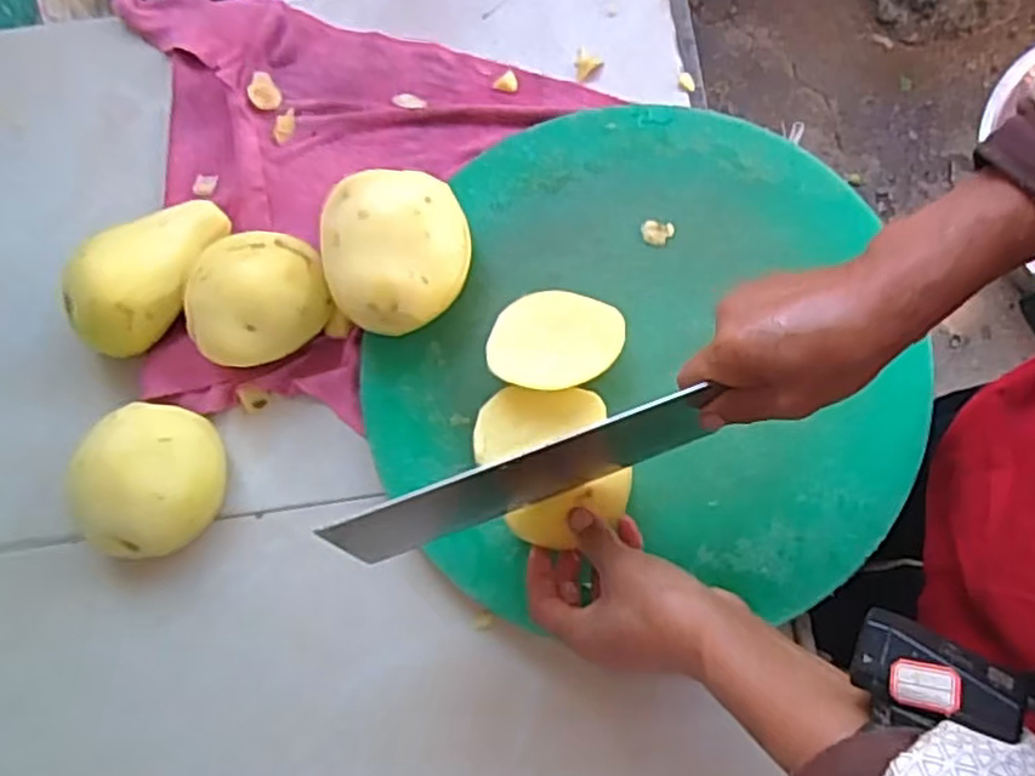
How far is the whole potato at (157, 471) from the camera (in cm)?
56.8
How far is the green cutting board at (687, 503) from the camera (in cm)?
60.1
